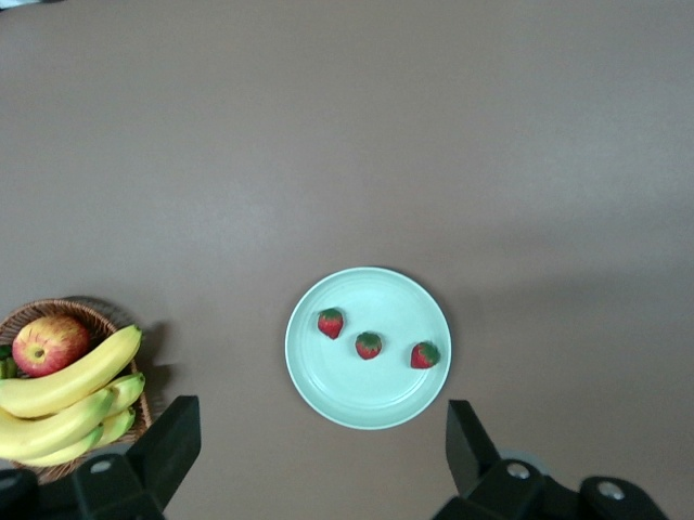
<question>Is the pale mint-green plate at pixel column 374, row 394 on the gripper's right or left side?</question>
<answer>In the photo, the pale mint-green plate at pixel column 374, row 394 is found to the right of the gripper.</answer>
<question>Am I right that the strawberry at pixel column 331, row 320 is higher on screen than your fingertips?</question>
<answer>Yes.</answer>
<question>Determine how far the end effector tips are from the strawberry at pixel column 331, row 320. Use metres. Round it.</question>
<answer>Distance from the claw tips to the strawberry at pixel column 331, row 320 is estimated at 0.34 metres.</answer>
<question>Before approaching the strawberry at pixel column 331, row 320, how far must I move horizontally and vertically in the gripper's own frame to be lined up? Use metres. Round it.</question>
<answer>The in-plane displacement from the gripper axis to the strawberry at pixel column 331, row 320 amounts to 0.01 metres left and 0.03 metres down.</answer>
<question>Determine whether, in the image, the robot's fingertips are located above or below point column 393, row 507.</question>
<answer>In the image, the robot's fingertips are above point column 393, row 507.</answer>
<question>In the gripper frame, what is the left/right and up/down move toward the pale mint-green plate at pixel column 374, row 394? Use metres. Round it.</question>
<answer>In the gripper's frame, pointing the fingers straight at the pale mint-green plate at pixel column 374, row 394 calls for a shift of 0.04 metres right and 0.13 metres down.</answer>
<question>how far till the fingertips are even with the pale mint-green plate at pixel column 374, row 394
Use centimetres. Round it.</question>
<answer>To be level with the pale mint-green plate at pixel column 374, row 394, the gripper must still advance 35 centimetres.</answer>
